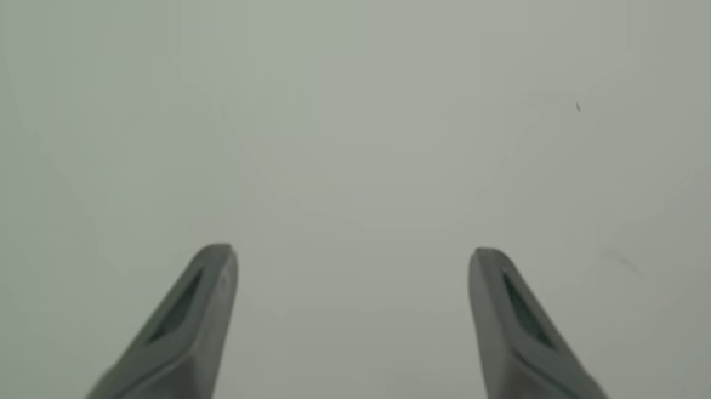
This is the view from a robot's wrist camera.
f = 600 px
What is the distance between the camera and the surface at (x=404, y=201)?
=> 63.9 centimetres
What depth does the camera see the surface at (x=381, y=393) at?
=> 68.4 centimetres
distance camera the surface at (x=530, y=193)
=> 61.2 centimetres
